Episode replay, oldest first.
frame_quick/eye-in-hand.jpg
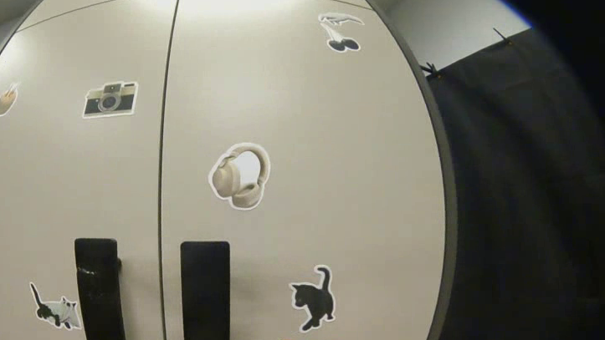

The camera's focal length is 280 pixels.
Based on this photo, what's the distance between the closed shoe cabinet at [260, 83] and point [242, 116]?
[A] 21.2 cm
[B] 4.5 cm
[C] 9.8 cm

B

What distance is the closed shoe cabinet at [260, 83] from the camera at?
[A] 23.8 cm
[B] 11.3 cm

A

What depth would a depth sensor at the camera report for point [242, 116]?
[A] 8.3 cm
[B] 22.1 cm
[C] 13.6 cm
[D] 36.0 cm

B

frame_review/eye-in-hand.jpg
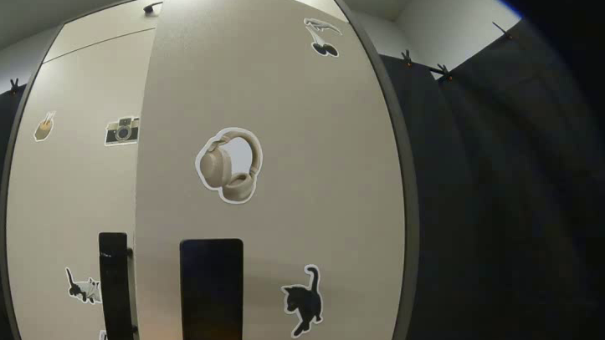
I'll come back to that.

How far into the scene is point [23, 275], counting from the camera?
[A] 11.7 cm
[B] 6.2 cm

A

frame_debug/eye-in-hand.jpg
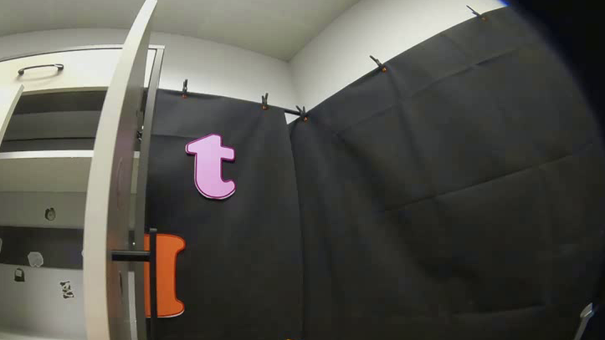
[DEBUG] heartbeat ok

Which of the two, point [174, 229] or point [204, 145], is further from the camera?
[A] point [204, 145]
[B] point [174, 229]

A

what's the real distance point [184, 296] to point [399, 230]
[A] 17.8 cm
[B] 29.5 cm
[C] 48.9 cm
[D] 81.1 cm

D

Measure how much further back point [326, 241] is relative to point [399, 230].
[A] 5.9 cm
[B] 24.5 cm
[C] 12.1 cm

B

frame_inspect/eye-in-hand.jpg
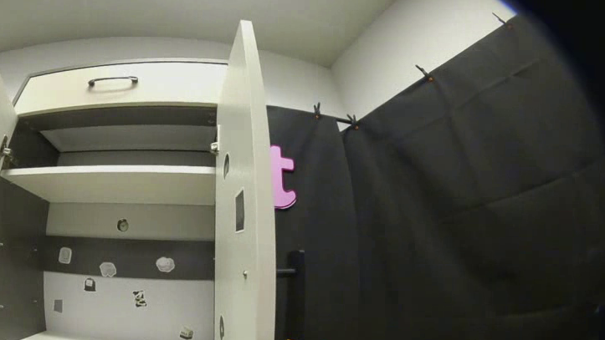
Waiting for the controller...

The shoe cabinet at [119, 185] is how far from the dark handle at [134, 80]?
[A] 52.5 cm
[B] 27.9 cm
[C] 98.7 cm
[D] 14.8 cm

B

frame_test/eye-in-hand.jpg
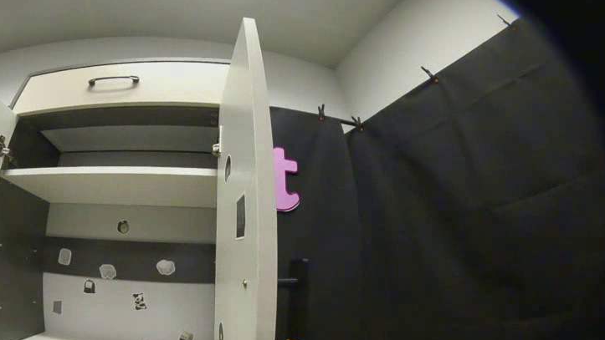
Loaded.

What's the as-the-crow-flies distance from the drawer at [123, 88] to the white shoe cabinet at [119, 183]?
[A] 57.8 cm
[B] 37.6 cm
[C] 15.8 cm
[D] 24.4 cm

D

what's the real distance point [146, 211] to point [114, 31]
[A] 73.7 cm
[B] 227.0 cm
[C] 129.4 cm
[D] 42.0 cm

B

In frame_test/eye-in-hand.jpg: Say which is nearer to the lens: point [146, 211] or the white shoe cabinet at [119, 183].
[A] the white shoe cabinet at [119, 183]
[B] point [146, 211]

A

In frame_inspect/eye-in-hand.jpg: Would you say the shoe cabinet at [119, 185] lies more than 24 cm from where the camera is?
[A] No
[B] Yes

B

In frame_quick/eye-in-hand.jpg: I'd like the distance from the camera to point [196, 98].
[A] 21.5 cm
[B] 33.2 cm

A

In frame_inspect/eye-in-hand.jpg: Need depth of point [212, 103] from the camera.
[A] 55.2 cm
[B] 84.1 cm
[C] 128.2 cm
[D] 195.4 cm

A

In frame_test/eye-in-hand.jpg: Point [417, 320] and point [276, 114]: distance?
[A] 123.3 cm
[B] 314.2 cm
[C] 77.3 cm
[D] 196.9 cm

A

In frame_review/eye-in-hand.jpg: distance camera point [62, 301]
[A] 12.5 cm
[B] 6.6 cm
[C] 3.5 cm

A

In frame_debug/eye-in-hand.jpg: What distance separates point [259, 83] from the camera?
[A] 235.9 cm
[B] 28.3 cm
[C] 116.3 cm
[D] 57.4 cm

A

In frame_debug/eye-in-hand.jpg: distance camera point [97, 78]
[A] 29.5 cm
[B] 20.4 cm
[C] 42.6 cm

C

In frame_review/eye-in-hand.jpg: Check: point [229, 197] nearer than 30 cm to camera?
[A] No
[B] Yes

B

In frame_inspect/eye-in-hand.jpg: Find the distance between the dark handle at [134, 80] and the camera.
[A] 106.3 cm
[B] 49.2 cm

B

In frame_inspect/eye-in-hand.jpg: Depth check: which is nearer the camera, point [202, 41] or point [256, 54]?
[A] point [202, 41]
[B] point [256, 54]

B

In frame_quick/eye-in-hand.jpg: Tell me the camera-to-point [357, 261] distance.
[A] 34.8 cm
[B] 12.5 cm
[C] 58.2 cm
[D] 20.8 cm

D

